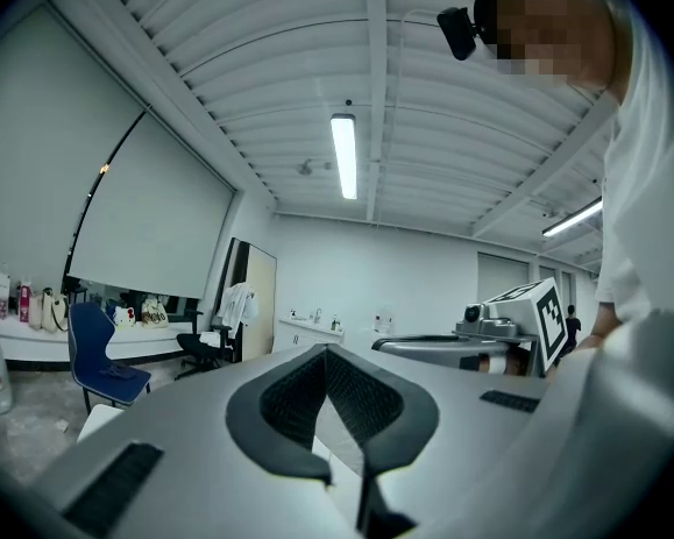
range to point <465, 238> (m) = 3.10
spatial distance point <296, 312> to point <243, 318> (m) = 1.30
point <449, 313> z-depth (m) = 2.86
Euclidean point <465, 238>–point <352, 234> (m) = 2.30
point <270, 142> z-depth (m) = 1.87
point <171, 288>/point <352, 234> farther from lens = point <352, 234>
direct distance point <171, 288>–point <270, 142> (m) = 2.32
